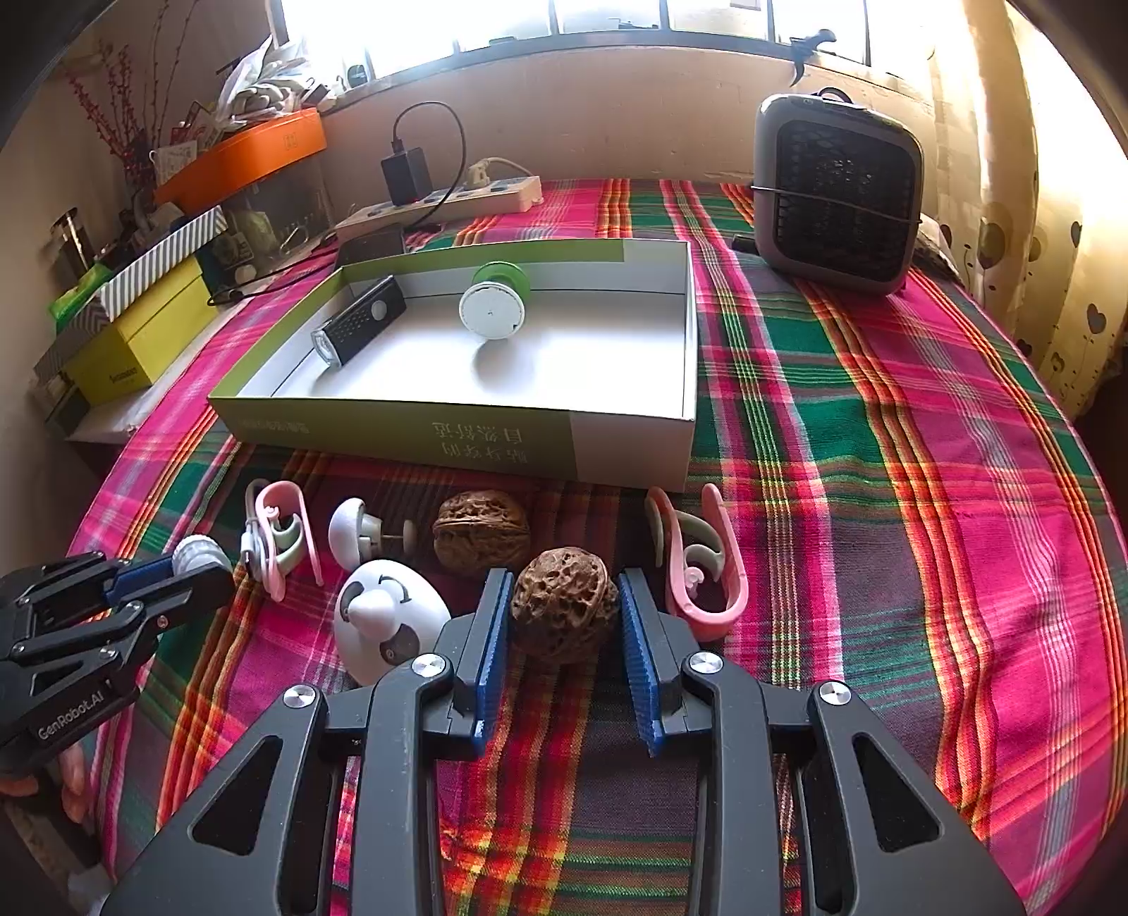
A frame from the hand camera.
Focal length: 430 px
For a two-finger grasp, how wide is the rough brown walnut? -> Roughly 28mm
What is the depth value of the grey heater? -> Roughly 186mm
